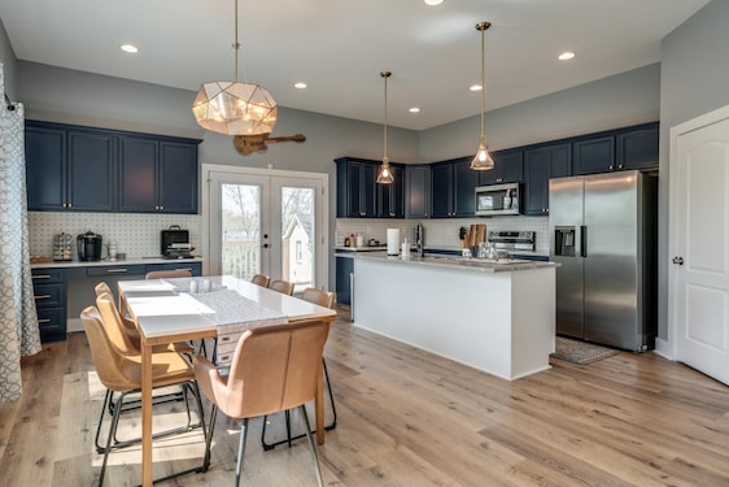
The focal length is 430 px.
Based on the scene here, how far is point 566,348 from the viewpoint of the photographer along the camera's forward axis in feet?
15.0

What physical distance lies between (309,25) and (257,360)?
3219 mm

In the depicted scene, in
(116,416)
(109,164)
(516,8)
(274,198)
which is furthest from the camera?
(274,198)

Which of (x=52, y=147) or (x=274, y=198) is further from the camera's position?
(x=274, y=198)

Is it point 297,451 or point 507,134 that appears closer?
point 297,451

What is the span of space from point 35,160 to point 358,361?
4148mm

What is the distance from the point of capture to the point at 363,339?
4.84m

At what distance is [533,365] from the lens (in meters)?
3.81

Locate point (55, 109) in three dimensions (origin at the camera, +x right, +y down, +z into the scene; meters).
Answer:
(-3.64, -1.58, 5.00)

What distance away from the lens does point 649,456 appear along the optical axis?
242 cm

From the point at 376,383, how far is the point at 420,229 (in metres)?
4.02

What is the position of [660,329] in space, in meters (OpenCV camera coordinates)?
(3.00, 0.86, 4.40)

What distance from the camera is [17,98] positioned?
4.76 m

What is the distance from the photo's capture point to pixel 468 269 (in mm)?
3699

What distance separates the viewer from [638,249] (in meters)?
4.39

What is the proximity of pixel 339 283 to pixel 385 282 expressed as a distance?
86.8 inches

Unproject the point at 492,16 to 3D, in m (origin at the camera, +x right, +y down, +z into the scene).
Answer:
(1.12, -1.99, 3.71)

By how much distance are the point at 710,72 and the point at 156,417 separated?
510 centimetres

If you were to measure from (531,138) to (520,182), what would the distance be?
741 mm

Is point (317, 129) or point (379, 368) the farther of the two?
point (317, 129)

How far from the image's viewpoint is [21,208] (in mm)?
4182

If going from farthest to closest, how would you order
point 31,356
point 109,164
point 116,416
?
point 109,164, point 31,356, point 116,416

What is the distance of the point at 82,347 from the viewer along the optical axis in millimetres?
4542
